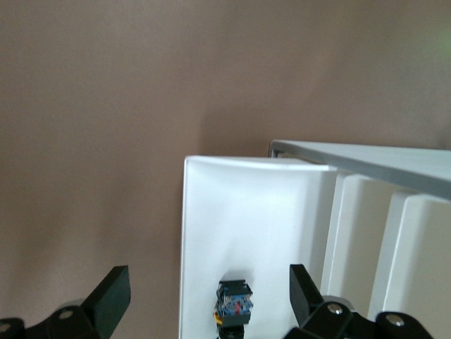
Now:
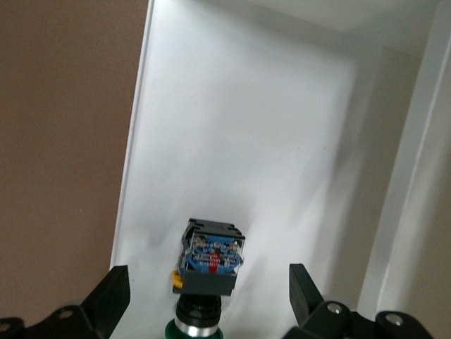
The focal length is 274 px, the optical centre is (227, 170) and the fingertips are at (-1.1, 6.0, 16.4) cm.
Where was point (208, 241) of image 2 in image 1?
[233, 298]
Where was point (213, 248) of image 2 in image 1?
[236, 301]
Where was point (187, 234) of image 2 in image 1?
[220, 294]
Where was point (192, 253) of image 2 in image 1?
[225, 306]
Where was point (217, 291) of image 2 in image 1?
[241, 322]
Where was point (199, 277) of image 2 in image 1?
[230, 317]
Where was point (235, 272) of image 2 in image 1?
[250, 311]
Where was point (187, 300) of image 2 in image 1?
[225, 329]
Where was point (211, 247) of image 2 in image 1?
[234, 301]
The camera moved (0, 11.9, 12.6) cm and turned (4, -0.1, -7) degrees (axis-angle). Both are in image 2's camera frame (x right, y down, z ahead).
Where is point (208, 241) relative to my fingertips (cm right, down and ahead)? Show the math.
Match in image 1: (233, 298)
Lens distortion: small
With the camera's turn undone = (233, 298) rotated by (-4, 0.1, 7) degrees = (216, 322)
Disparity in y = 322 - 241 = 81 px
Pixels from centre = 322 - 170 = 152 px
Depth = (focal length * move down - pixels from centre * move ahead) / disparity = (274 * 11.9 - 152 * 12.6) / 81 = (3260.6 - 1915.2) / 81 = 1345.4 / 81 = 16.6 cm
Right of the camera = (x - centre x) * depth / focal length = (208 - 227) * 16.6 / 274 = -1.2 cm
Down from the camera = (y - centre y) * depth / focal length = (241 - 170) * 16.6 / 274 = 4.3 cm
Offset = (right, down, depth) - fingertips = (-1.2, 4.3, 16.6) - (-1.1, 6.0, 16.4) = (-0.1, -1.7, 0.2) cm
Between the fingers? maybe
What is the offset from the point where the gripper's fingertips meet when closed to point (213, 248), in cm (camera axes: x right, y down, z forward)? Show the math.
Match in image 1: (236, 301)
Lens distortion: small
With the camera's turn undone = (236, 301) rotated by (-4, 0.1, 7) degrees = (219, 325)
Disparity in y = 325 - 248 = 77 px
Pixels from centre = 325 - 170 = 155 px
Depth = (focal length * move down - pixels from centre * move ahead) / disparity = (274 * 11.9 - 155 * 12.6) / 77 = (3260.6 - 1953) / 77 = 1307.6 / 77 = 17.0 cm
Right of the camera = (x - centre x) * depth / focal length = (213 - 227) * 17.0 / 274 = -0.9 cm
Down from the camera = (y - centre y) * depth / focal length = (248 - 170) * 17.0 / 274 = 4.8 cm
Offset = (right, down, depth) - fingertips = (-0.9, 4.8, 17.0) - (-1.1, 6.0, 16.4) = (0.2, -1.2, 0.6) cm
Between the fingers? maybe
